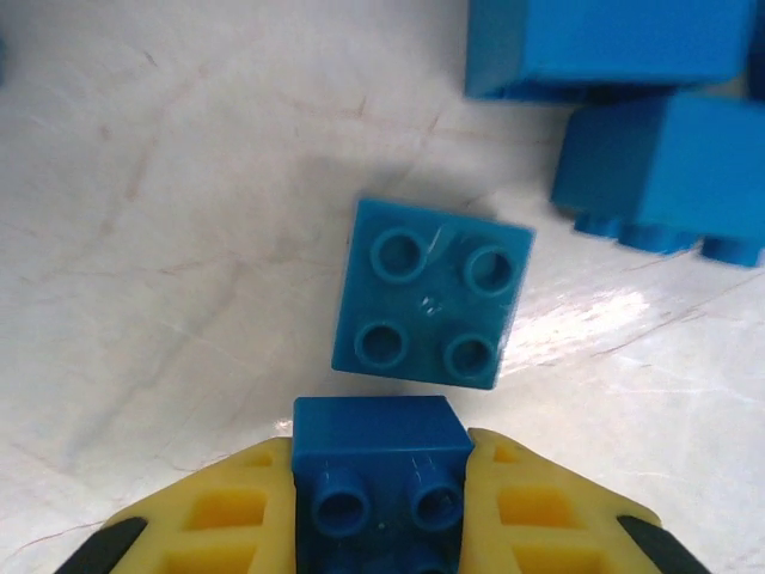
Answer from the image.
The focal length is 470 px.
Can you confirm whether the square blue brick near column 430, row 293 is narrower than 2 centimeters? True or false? false
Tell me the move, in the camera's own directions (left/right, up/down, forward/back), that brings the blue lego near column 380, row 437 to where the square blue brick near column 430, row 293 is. 0.9 centimeters to the right, 2.4 centimeters up, 0.4 centimeters forward
